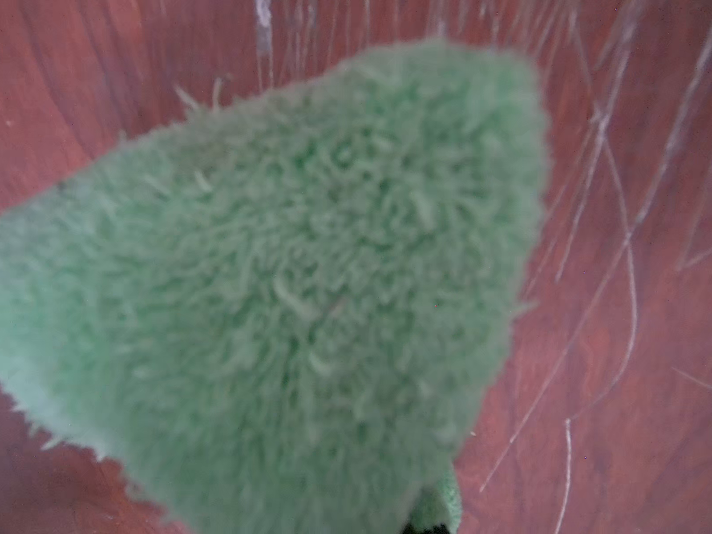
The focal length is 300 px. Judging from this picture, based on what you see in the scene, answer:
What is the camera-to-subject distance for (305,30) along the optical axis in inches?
2.53

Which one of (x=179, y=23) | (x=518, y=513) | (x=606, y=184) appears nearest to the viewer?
(x=179, y=23)

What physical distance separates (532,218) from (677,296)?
52 mm

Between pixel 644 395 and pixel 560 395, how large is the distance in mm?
27

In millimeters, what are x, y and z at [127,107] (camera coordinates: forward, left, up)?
(67, 56, 36)

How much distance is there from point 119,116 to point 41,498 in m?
0.178

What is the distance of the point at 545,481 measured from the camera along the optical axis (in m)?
0.132

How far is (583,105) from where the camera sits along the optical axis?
75 mm

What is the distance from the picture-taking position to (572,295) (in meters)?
0.096

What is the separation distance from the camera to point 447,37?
6.7 cm

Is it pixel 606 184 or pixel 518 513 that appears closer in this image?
pixel 606 184

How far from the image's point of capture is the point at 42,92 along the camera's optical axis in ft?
0.211

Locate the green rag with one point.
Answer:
[261, 278]

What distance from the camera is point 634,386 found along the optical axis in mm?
112

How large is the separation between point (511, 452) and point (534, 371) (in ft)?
0.125

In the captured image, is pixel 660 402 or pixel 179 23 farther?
pixel 660 402

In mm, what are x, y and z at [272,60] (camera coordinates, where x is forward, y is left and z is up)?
(66, 19, 44)

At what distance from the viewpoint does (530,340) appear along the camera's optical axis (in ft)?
0.334
